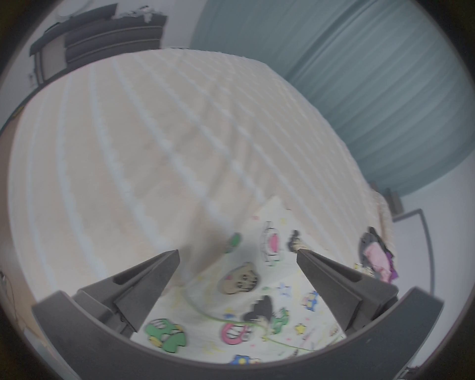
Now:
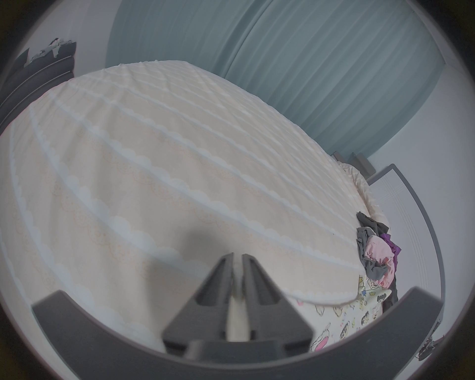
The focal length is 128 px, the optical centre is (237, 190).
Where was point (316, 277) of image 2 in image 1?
[322, 215]
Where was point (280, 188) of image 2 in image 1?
[313, 161]
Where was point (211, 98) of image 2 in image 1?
[283, 98]
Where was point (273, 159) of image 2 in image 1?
[314, 147]
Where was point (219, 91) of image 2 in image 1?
[288, 95]
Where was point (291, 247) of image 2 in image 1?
[311, 186]
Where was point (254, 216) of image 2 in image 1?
[296, 160]
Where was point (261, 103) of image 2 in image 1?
[317, 114]
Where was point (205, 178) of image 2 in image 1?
[277, 134]
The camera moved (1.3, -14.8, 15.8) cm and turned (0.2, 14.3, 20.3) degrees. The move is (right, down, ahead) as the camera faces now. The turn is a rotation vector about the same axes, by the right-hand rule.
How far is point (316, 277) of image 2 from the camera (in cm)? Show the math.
Same point in image 1: (322, 215)
Lens distortion: too large to triangulate
Depth by eye ≈ 16.7 cm
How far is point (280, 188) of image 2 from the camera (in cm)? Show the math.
Same point in image 1: (313, 161)
Lens distortion: too large to triangulate
Depth by eye ≈ 24.9 cm
